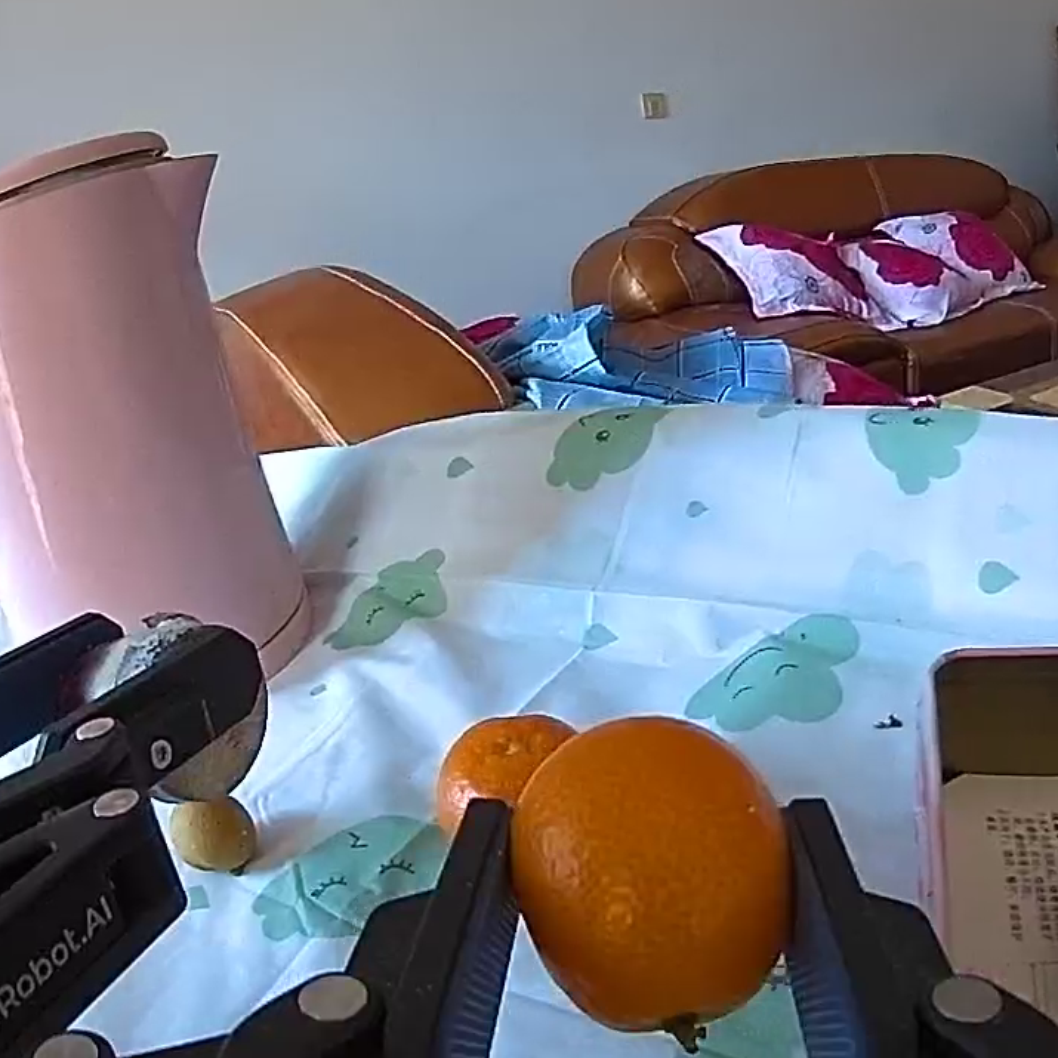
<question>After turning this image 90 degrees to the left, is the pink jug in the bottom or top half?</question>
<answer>bottom</answer>
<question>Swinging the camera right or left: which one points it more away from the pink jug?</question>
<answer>right</answer>
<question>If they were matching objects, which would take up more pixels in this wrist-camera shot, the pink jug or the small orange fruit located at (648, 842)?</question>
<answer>the small orange fruit</answer>
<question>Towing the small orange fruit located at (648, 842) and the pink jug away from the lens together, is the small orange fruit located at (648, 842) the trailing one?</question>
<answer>yes</answer>
